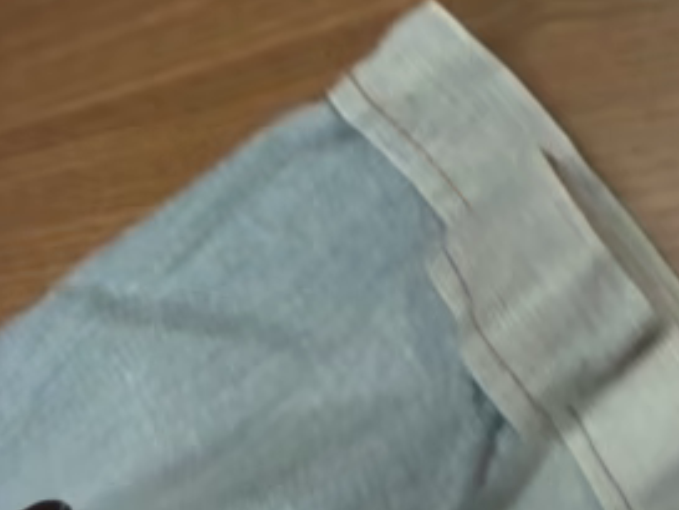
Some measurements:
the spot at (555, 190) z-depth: 184 millimetres.
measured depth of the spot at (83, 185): 268 millimetres.
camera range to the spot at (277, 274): 221 millimetres.
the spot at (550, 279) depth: 181 millimetres.
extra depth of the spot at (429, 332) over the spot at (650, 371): 30 millimetres.
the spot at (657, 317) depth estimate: 167 millimetres.
